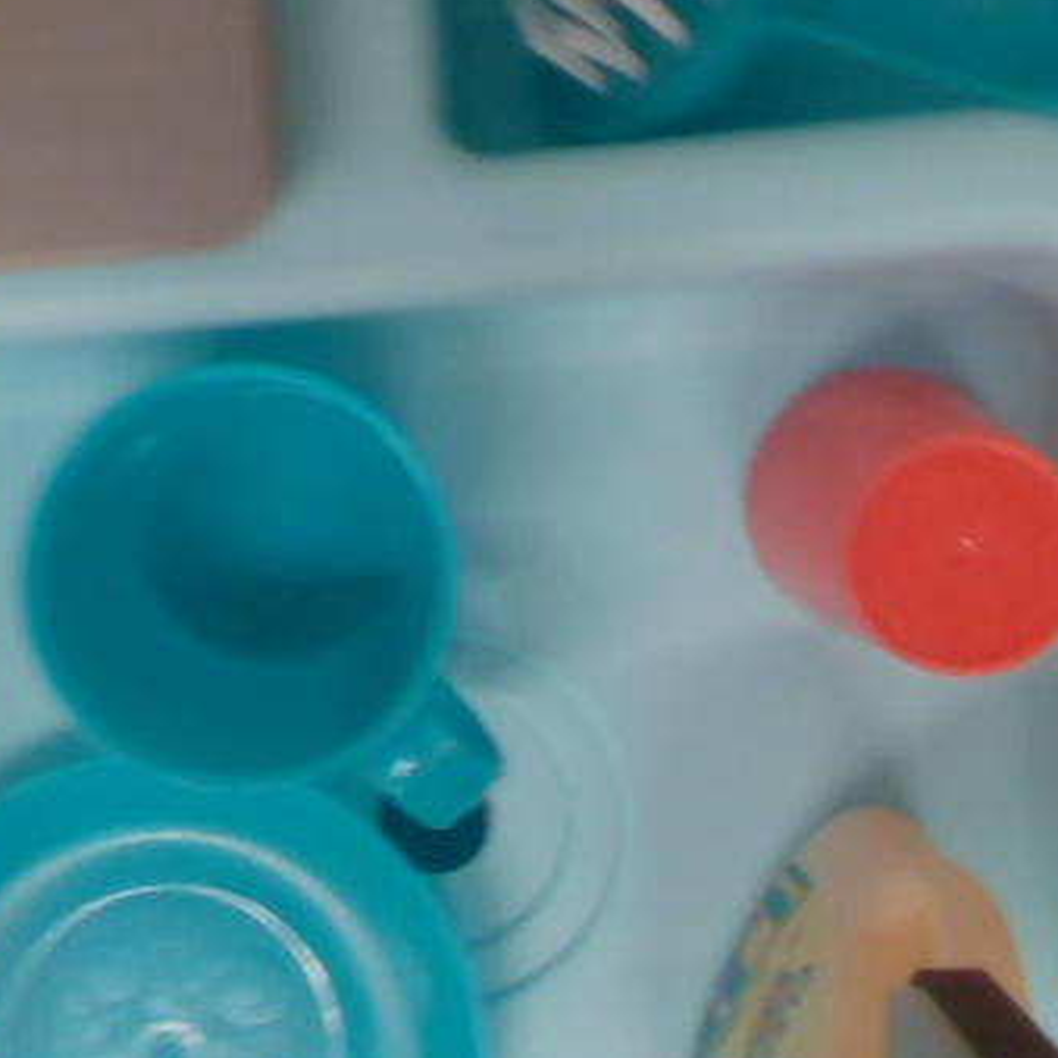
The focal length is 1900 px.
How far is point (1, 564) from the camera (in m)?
0.29
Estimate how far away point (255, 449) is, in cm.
29.0
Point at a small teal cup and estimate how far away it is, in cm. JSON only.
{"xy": [242, 546], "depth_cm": 29.4}
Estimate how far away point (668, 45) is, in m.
0.24
